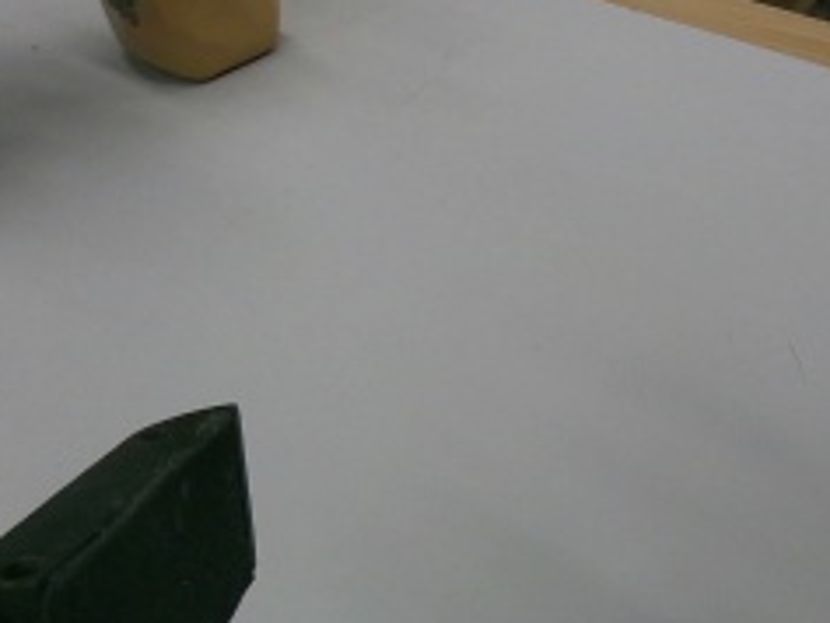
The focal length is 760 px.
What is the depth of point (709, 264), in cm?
26.6
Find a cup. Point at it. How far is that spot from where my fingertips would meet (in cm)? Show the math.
Where the fingertips would meet: pixel (580, 432), depth ≈ 11.2 cm
Cup: pixel (190, 15), depth ≈ 32.9 cm
Forward = object depth − fingertip depth = 32.9 − 11.2 = 21.7 cm
Right of the fingertips ≈ -15.2 cm
Down from the fingertips ≈ -16.9 cm
Straight-line distance = √(forward² + right² + down²) = √(21.7² + (-15.2)² + (-16.9)²) = 31.4 cm
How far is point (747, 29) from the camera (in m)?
0.43
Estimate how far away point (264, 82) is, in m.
0.35
